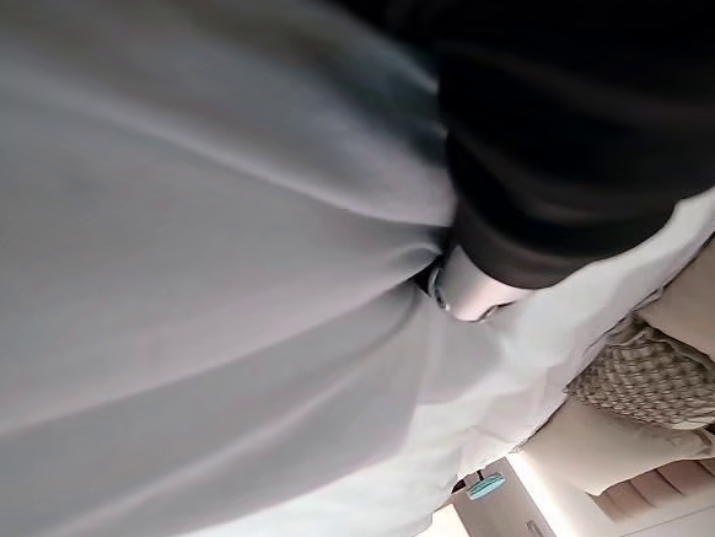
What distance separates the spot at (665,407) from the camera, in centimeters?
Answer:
73.9 cm.
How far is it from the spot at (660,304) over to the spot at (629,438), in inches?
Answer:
15.8 in.
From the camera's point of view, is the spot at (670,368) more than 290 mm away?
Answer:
Yes.
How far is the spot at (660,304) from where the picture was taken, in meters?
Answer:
0.672 m.
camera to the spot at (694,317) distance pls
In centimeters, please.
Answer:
63.6 cm.
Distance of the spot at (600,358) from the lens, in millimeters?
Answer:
787 mm.
